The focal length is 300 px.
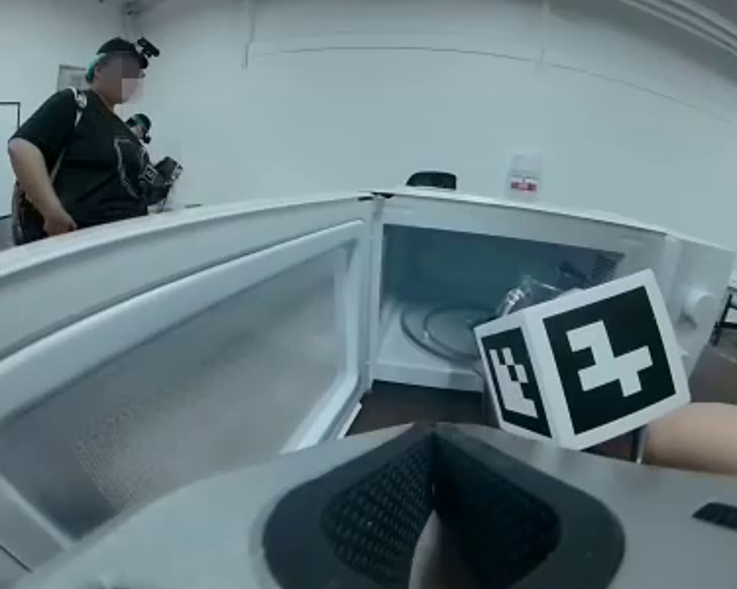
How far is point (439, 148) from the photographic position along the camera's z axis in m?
2.180

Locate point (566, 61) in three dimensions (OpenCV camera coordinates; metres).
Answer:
(1.518, -1.912, 1.654)

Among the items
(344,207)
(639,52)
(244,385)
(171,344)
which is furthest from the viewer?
(639,52)

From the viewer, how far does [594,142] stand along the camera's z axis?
5.916ft

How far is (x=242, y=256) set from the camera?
14.6 centimetres

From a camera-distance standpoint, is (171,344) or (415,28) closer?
(171,344)

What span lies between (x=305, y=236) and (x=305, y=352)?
0.101m

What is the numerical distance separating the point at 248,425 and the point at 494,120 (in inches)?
100.40

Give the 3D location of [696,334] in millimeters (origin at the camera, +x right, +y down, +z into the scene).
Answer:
(380, 55, 220)

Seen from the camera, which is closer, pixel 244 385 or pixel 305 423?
pixel 244 385

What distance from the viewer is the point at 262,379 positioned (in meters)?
0.196

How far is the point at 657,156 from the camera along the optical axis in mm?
1648

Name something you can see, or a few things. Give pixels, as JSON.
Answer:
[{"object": "cup", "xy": [539, 293]}]

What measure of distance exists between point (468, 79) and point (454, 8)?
66.0 cm

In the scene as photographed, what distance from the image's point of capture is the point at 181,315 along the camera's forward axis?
0.383ft

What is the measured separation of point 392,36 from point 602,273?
268.6 cm

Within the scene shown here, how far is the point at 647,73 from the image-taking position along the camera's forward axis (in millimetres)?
1441

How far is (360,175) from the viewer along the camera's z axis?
241.5 centimetres
